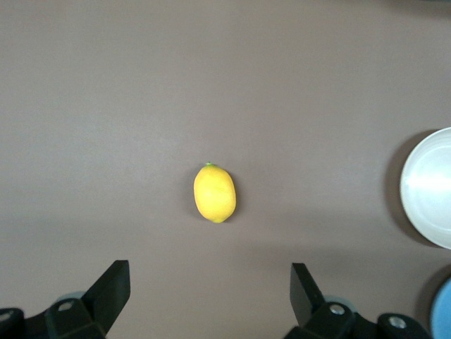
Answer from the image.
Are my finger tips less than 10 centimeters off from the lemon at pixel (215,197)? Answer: nope
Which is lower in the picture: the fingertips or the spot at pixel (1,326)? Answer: the spot at pixel (1,326)
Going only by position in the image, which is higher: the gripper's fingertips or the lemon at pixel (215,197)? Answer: the lemon at pixel (215,197)
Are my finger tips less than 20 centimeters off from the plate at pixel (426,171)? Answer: nope
